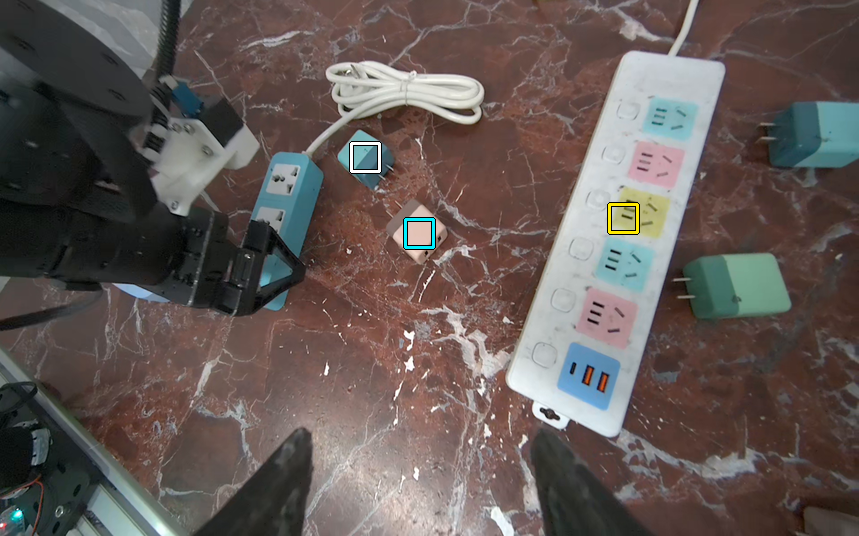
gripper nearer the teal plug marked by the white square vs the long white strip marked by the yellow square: the long white strip
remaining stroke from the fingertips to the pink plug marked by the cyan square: 204 mm
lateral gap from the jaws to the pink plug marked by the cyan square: 4 mm to the right
